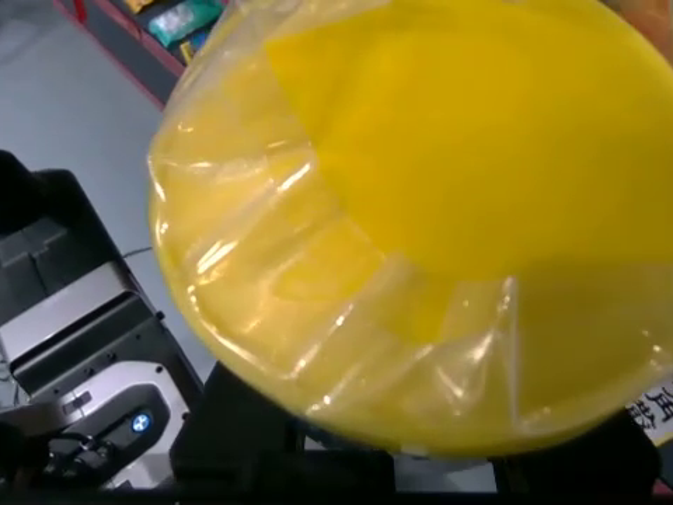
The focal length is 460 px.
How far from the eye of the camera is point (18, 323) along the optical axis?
1.658 ft

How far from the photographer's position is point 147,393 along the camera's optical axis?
18.45 inches

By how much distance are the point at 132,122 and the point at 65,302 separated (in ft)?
5.45

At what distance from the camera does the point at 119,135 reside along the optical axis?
1941 millimetres

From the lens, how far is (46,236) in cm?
55.9

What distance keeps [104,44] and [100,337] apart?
215.4 cm

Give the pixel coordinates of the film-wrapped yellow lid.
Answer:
[464, 183]

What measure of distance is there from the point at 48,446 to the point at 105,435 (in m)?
0.05

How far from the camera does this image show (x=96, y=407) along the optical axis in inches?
18.01

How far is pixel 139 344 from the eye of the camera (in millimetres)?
497

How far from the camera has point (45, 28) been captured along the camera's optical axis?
2.45m

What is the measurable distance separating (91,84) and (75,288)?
1983mm

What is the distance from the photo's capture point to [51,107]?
7.011 ft

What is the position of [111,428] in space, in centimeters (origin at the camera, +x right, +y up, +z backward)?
(-22.1, -17.3, -45.9)

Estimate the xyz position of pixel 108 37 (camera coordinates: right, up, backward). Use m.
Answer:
(-1.010, 0.956, -2.075)
